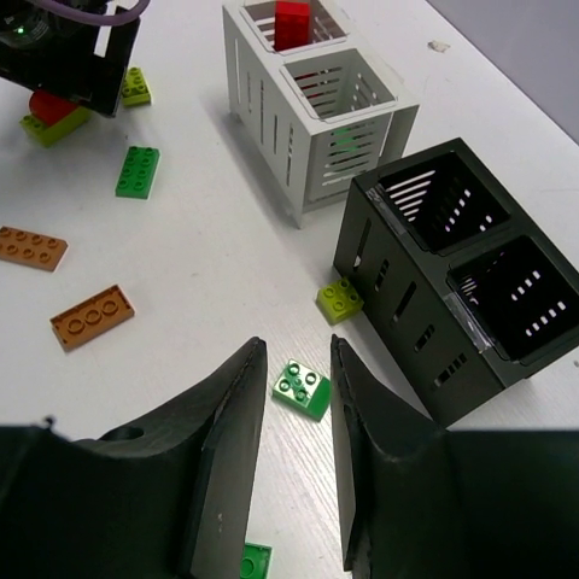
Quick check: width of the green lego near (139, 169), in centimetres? 3.3 cm
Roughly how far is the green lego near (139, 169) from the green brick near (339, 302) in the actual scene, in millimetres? 260 mm
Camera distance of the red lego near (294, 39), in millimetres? 446 mm
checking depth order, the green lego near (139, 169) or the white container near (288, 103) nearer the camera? the white container
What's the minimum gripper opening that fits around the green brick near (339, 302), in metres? 0.035 m
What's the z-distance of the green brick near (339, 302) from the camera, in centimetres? 43.5 cm
